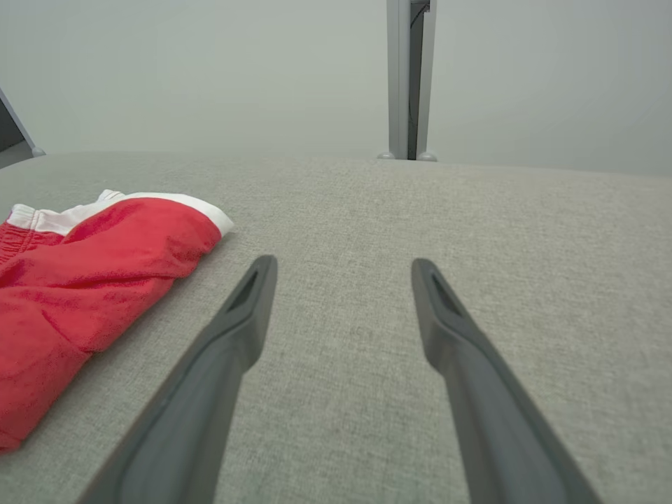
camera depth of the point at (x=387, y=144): 64.5 centimetres
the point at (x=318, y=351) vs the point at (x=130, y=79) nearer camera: The point at (x=318, y=351)
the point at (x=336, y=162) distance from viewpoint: 35.7 centimetres
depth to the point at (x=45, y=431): 15.6 centimetres
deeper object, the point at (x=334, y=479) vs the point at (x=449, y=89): The point at (x=449, y=89)
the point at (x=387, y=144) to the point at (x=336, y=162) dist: 32.3 centimetres
